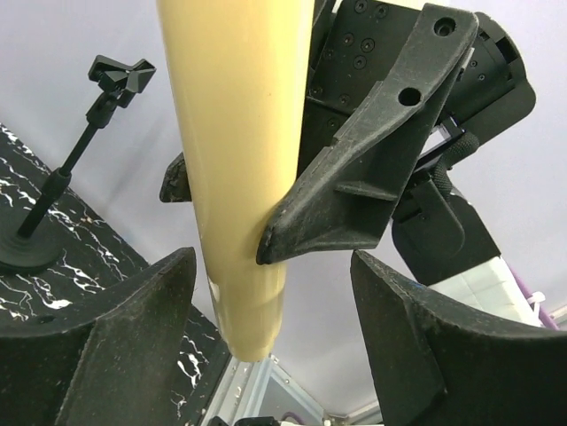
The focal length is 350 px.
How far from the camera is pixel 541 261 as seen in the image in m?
0.538

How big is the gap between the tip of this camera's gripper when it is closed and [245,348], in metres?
0.043

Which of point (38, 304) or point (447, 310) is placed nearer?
point (447, 310)

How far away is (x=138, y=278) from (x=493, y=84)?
21.9 centimetres

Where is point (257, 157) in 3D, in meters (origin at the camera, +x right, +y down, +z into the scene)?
(-0.005, -0.015, 0.087)

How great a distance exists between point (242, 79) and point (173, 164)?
1.80 inches

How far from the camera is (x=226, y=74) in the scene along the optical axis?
72mm

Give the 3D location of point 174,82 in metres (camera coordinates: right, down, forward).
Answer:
(-0.023, -0.030, 0.077)

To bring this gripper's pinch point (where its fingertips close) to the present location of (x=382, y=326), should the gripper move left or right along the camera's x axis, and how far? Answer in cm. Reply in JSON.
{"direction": "right", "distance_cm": 3.4}

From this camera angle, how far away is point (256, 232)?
0.104m

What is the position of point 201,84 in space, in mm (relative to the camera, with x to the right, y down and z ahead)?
(-16, -28, 74)

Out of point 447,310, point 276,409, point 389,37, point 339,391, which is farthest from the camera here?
point 339,391

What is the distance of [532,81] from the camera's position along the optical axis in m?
0.463

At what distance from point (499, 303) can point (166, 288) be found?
0.781ft

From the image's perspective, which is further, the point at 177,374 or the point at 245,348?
the point at 177,374

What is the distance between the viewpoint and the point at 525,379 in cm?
5.1

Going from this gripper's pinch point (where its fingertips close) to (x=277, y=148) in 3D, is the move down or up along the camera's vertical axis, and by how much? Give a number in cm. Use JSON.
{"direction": "up", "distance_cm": 3.5}

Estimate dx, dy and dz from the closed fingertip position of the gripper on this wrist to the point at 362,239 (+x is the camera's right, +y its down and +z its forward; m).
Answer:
(0.039, -0.008, 0.000)

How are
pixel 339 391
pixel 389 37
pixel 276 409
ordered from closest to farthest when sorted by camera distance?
1. pixel 389 37
2. pixel 276 409
3. pixel 339 391

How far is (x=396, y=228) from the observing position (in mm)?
234

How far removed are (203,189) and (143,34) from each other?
56.3cm

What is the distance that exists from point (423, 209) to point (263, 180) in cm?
16.1

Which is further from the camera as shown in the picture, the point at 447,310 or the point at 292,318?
the point at 292,318

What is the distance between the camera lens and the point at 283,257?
0.348 ft

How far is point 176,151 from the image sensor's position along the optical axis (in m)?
0.585

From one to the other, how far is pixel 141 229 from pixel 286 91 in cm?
62.9

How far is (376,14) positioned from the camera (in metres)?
0.153
